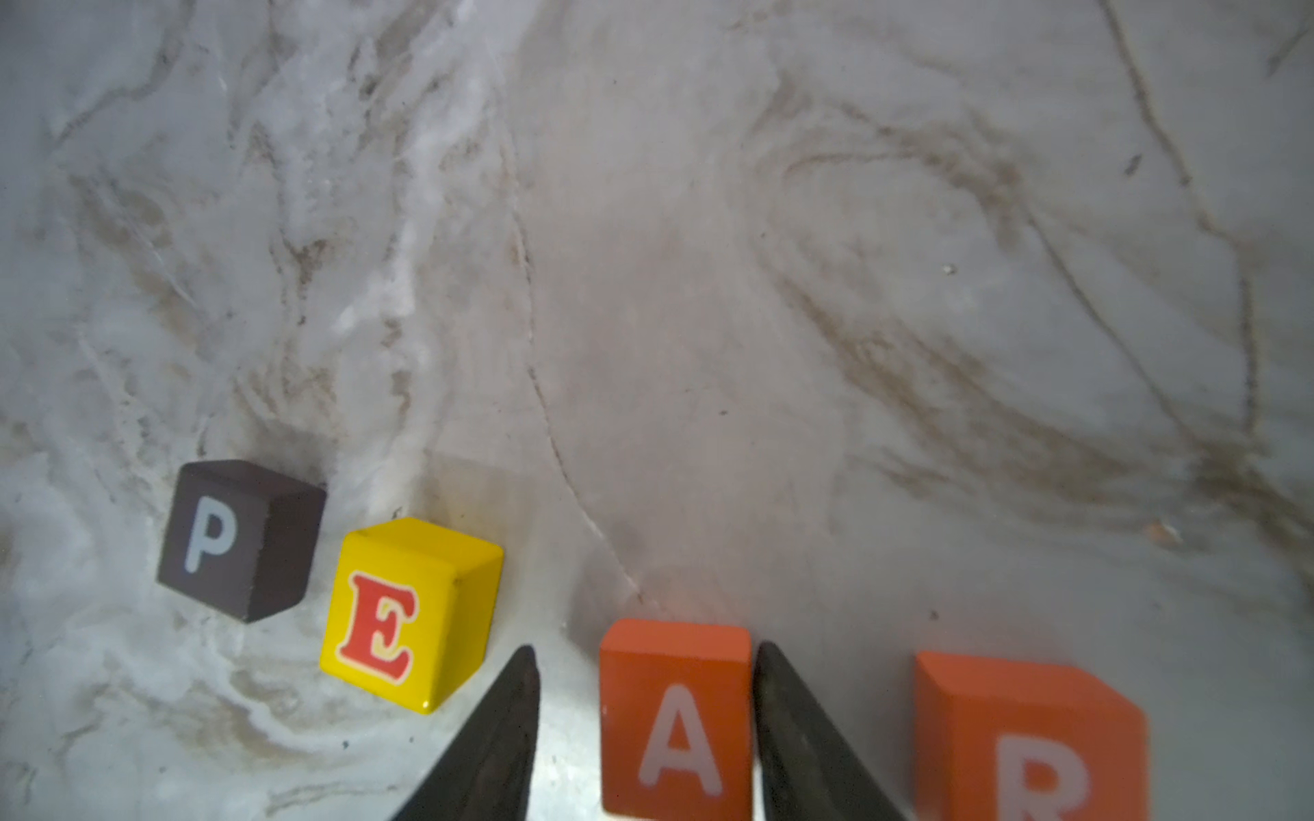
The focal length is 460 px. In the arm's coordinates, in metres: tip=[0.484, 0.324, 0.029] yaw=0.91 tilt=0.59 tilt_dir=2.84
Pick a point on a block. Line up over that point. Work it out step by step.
Block: pixel (677, 718)
Spot straight below the gripper: (650, 669)
Error right in the picture ≈ 0.007 m
Error up in the picture ≈ -0.004 m
Picture right, in the arm's axes = (cos(yaw), sin(yaw)) = (cos(0.91), sin(0.91)) = (0.614, 0.790)
Picture up, in the arm's axes = (-sin(yaw), cos(yaw)) = (-0.790, 0.614)
Move = error right * picture right + error up * picture up = 0.007 * (0.614, 0.790) + (-0.004) * (-0.790, 0.614) = (0.007, 0.003) m
New position = tip + move = (0.484, 0.324) + (0.007, 0.003) = (0.491, 0.327) m
Length of the move = sqrt(0.007^2 + 0.003^2) = 0.008 m
Lined up to begin with (within 0.02 m)? 0.008 < 0.02, so yes
